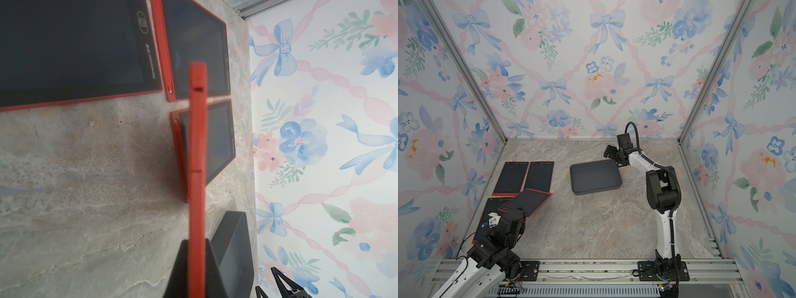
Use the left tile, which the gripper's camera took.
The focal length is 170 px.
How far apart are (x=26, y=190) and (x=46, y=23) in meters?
0.118

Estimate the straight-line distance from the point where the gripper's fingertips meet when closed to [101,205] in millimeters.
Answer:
117

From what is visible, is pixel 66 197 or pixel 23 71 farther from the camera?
pixel 66 197

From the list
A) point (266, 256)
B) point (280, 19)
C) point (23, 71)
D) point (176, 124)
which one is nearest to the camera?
point (23, 71)

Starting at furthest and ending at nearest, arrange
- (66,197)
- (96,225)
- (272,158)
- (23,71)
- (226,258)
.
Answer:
(272,158), (226,258), (96,225), (66,197), (23,71)

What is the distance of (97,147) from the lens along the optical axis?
15.9cm

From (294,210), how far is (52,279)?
27.39 inches

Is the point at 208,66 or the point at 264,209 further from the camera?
the point at 264,209

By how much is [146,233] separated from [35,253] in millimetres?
108

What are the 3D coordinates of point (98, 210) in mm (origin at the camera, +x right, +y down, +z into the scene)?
(-99, 57, 161)

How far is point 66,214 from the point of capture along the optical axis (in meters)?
0.139

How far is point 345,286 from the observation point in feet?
1.974

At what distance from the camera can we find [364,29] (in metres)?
0.433

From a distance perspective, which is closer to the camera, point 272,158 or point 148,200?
point 148,200

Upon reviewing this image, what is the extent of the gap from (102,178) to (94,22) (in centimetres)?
13.6

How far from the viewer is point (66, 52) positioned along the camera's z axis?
13.5cm

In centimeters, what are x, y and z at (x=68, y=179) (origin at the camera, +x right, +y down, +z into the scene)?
(-11.2, 2.5, 14.0)

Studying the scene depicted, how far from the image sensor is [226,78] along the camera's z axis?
0.394m

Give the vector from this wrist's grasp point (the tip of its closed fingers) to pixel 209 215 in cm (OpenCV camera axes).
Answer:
(2.3, 8.0, 25.4)

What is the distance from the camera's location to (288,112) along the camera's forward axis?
1.823 feet

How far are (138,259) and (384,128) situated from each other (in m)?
0.645

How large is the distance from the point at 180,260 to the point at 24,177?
12.9 centimetres

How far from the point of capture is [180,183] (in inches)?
10.43

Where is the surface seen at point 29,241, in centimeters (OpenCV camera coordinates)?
(-12.6, 6.5, 12.0)

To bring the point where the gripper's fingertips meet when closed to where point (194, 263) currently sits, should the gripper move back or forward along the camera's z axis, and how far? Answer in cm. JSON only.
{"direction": "back", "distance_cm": 3.6}

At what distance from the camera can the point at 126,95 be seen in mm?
182

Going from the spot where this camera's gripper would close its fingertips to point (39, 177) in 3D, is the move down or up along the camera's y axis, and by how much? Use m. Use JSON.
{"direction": "up", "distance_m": 0.032}
